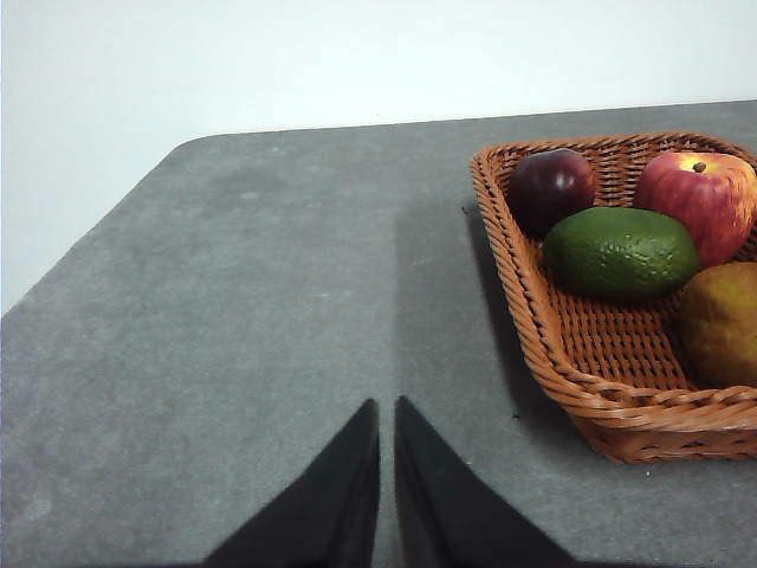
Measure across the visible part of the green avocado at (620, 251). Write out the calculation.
Actual span: about 5.4 cm
Edge pixels: (620, 207), (620, 299)
Span in pixels = 299 - 207 = 92 px
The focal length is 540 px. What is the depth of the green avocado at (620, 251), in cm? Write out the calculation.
Depth = focal length * actual span / span in pixels = 540 * 5.4 / 92 = 31.7 cm
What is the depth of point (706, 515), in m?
0.220
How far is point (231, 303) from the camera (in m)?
0.373
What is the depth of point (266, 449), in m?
0.263
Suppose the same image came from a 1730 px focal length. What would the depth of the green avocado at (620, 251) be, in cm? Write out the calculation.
Depth = focal length * actual span / span in pixels = 1730 * 5.4 / 92 = 101.5 cm
